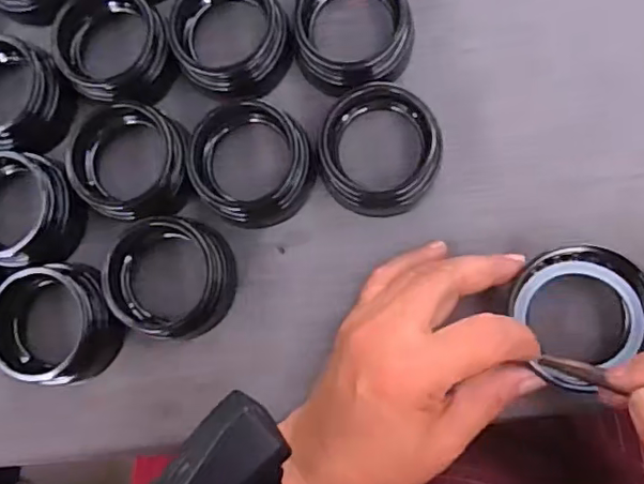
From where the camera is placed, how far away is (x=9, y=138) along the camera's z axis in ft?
1.193

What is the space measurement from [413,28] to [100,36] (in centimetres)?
19.0

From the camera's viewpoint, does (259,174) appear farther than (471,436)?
Yes

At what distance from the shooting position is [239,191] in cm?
34.1

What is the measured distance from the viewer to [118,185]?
350 millimetres

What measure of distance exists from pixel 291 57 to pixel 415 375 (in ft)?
0.644

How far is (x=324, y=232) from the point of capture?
1.105ft

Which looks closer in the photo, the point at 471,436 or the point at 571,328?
the point at 471,436

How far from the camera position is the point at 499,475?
1.206 feet

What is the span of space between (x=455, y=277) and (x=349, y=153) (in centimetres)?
10.0

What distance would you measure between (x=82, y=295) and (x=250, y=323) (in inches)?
3.70

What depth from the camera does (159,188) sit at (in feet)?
1.143

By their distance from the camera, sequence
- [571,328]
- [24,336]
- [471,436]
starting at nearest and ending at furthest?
[471,436], [571,328], [24,336]

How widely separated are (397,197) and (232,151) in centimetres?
9.7

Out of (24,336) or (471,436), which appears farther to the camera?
(24,336)

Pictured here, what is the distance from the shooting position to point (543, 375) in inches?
10.99

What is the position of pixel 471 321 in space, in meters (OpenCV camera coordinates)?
(0.063, 0.034, 0.258)

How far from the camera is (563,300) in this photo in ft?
1.039

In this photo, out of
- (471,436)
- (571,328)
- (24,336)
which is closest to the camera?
(471,436)

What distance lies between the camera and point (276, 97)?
346 millimetres

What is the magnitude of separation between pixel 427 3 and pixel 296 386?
0.747 feet

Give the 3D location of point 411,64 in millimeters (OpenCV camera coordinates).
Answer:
(51, -101, 345)

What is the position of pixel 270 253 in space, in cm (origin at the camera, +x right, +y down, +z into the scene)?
(-2.9, 0.6, 34.0)
